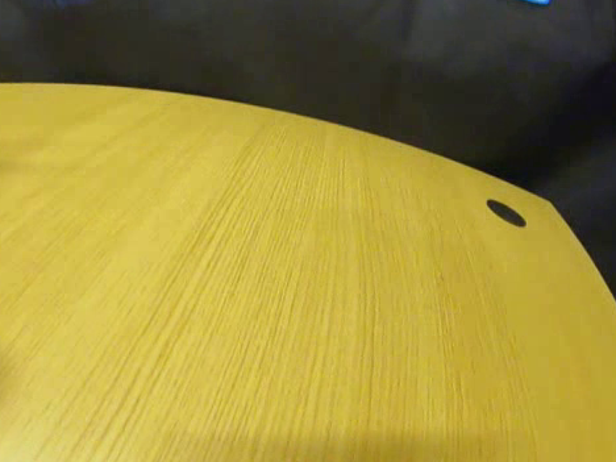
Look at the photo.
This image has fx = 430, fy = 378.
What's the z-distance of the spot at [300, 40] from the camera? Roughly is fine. 60 cm
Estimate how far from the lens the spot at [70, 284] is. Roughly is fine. 21 cm
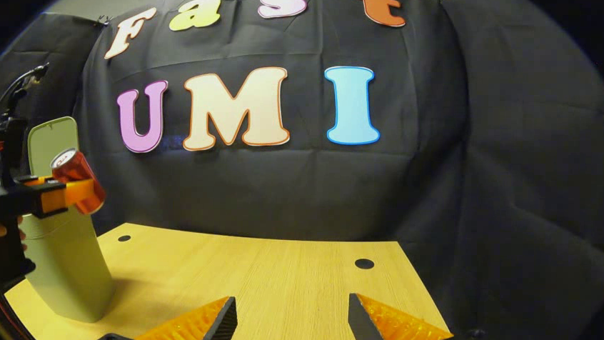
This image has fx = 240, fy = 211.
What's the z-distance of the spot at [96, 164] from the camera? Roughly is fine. 79 cm
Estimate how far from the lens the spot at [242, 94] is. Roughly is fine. 73 cm
